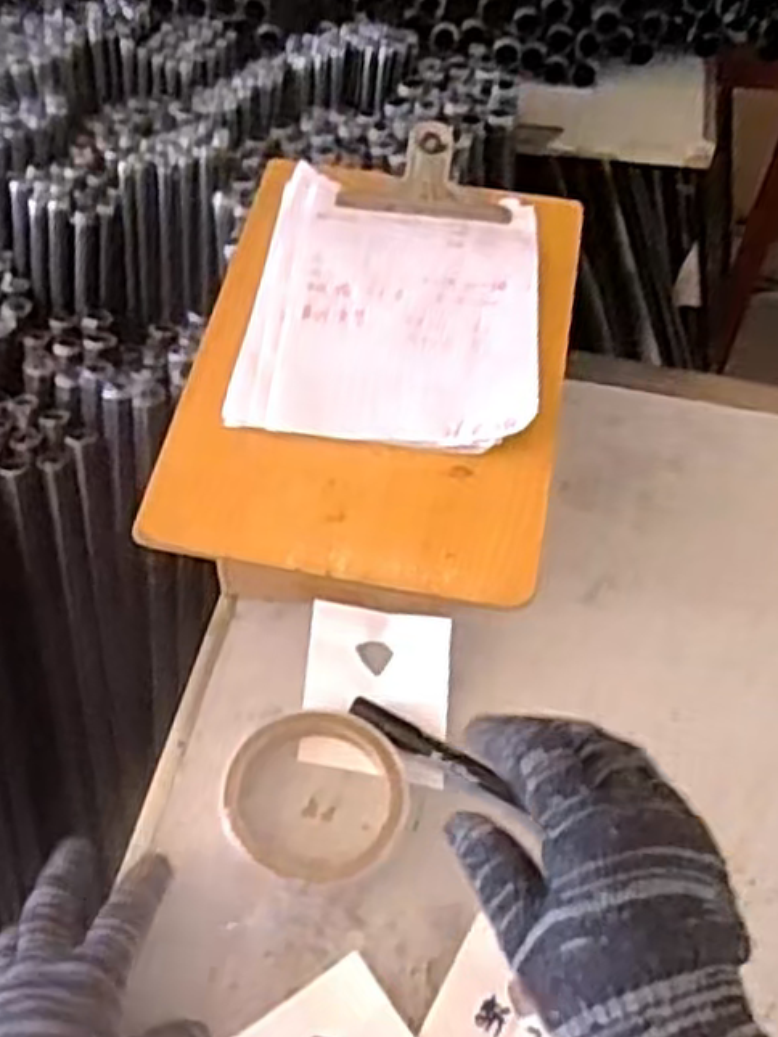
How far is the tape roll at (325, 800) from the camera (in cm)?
55.4
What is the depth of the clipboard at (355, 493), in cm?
57.2
